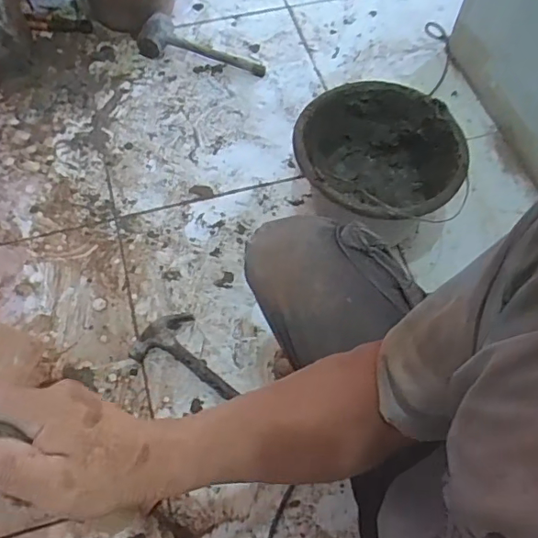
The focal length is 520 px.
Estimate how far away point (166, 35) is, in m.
1.139
